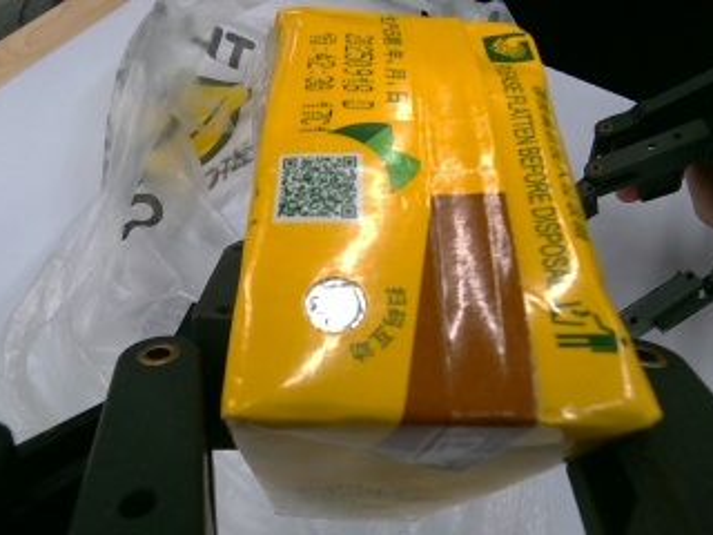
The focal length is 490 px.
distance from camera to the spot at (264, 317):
6 cm
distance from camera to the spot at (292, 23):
9 cm
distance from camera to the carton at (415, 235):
7 cm
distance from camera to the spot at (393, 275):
7 cm
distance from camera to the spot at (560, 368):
6 cm
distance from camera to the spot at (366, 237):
7 cm
